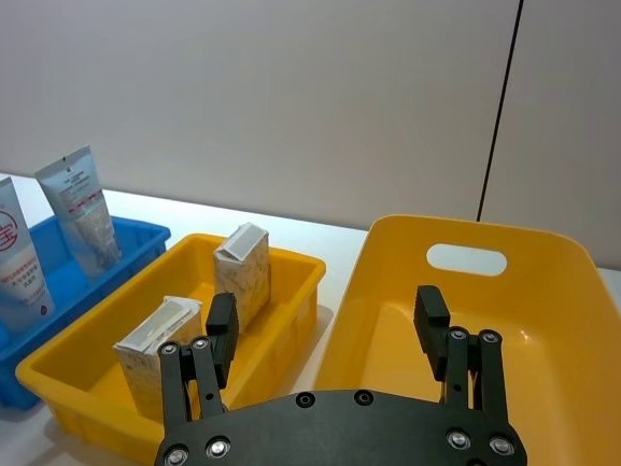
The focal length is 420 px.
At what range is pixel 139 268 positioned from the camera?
1.585ft

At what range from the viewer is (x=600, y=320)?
0.33 meters

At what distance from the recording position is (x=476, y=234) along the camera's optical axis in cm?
43.6

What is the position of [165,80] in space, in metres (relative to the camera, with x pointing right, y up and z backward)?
(-0.224, 0.235, -0.650)

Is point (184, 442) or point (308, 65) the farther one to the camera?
point (308, 65)

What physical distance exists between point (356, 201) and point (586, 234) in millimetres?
314

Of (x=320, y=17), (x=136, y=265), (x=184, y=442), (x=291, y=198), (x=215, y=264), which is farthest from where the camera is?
(x=291, y=198)

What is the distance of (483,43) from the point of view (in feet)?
1.60

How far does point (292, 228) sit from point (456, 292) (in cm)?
28.4

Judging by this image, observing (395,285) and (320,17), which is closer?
(395,285)

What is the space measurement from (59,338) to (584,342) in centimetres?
44.6

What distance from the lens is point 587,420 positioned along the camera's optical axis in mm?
322

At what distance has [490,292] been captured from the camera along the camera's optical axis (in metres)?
0.46

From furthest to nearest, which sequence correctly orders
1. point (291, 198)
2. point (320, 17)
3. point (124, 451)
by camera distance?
point (291, 198) → point (320, 17) → point (124, 451)

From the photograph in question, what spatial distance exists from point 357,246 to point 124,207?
0.42 m

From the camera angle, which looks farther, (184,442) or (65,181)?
(65,181)

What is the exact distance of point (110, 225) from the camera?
0.50 meters

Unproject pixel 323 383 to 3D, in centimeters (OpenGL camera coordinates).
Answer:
(0.9, -10.3, -28.7)

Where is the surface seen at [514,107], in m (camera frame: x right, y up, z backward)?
(0.248, 0.153, -0.512)

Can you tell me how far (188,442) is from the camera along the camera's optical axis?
110 mm

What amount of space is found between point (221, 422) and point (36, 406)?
0.37 m

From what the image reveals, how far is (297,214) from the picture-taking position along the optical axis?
696 millimetres
